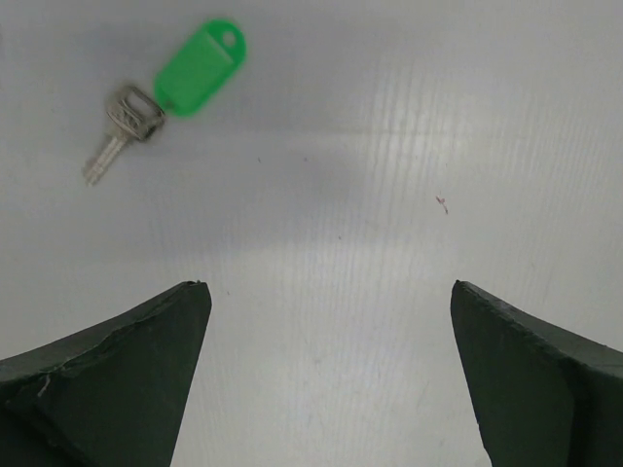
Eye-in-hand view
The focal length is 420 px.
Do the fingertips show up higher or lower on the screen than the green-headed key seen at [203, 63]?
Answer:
lower
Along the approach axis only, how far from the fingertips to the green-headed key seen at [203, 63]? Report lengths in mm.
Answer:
104
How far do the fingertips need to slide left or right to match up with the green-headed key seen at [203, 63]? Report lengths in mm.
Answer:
59 left
